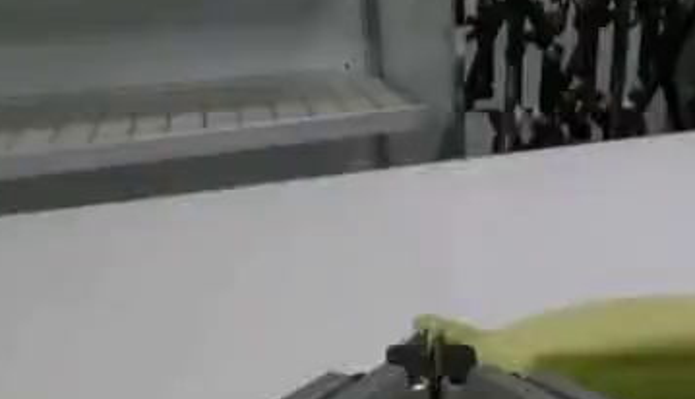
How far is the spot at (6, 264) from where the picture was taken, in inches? The depth of the spot at (6, 264) is 18.1 in.
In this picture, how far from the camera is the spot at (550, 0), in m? The spot at (550, 0) sits 1.094 m from the camera.
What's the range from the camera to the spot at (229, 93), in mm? From the viewpoint of this photo, the spot at (229, 93) is 1204 mm away.
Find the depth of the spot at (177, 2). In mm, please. From the viewpoint of this photo, the spot at (177, 2) is 1266 mm away.
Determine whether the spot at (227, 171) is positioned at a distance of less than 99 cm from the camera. no
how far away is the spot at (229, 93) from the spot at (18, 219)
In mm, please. The actual distance between the spot at (18, 219) and the spot at (229, 93) is close to 705 mm.
